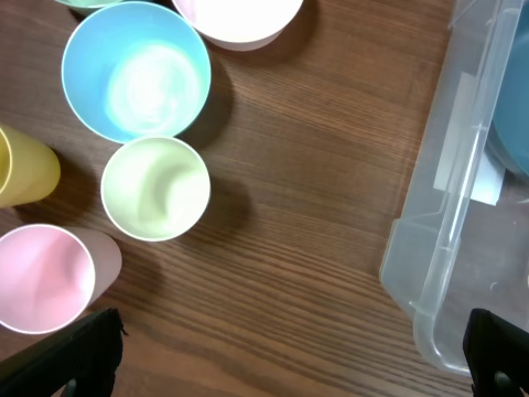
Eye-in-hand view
Quick check: if the gripper pushes 60 cm straight ahead, do the fingertips go beyond the small bowl located at <137, 71>? Return JSON.
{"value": true}

in the image, relative to the container located at <521, 253>, is the cup located at <0, 165> left or right? Return JSON.
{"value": "left"}

to line up with the small bowl located at <137, 71>, should the gripper go left or right? Return JSON.
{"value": "left"}

Which vertical direction in the frame gets the container located at <521, 253> over to the small bowl located at <137, 71>? Return JSON.
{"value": "up"}

Vertically in the frame, which direction is the cup located at <0, 165> from the small bowl located at <137, 71>: down or up? Return JSON.
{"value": "down"}

